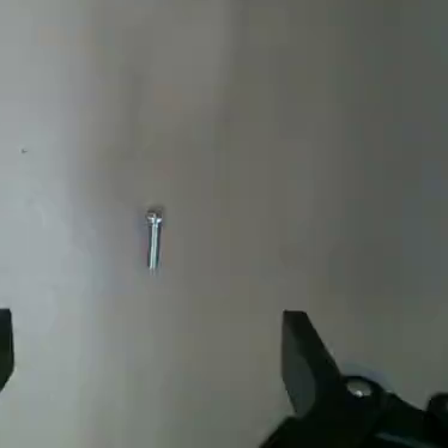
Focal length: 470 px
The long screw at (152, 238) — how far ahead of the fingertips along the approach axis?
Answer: 0.11 metres.
